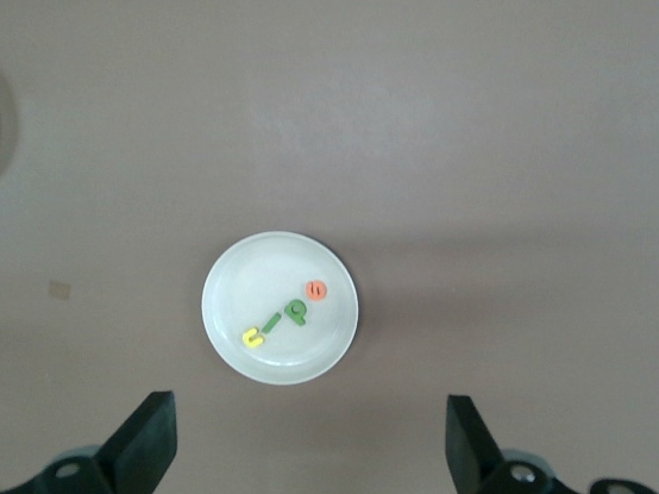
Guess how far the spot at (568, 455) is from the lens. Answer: 602 mm
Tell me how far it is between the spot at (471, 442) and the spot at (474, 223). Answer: 480 mm
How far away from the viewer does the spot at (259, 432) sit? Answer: 639 mm
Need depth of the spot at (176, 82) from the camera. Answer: 575 mm
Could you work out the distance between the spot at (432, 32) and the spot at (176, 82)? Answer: 320 mm
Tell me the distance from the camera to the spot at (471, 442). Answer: 119 mm
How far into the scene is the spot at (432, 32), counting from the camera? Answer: 538 mm
